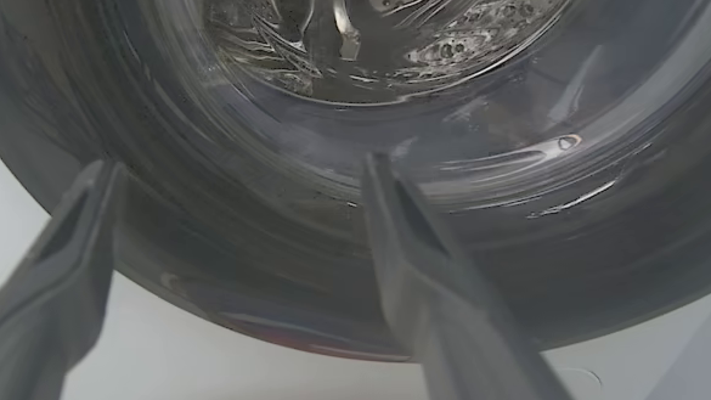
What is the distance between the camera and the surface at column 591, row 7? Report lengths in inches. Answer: 14.7 inches.
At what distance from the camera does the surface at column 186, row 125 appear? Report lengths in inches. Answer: 12.5 inches.
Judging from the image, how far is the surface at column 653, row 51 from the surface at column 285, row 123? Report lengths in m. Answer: 0.219 meters.
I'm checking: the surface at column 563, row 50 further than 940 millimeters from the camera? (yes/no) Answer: No.
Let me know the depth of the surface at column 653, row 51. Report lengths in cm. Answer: 36.5 centimeters.
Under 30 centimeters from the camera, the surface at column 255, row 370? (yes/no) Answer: No.
